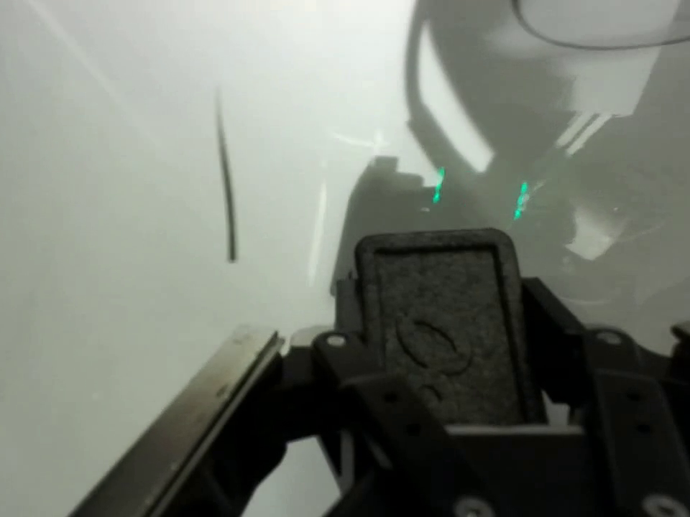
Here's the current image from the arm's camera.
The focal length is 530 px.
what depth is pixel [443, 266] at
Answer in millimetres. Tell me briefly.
It's roughly 156 millimeters from the lens.
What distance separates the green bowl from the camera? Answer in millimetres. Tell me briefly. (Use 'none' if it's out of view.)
none
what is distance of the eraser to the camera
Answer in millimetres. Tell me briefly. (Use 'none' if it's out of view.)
About 153 millimeters.
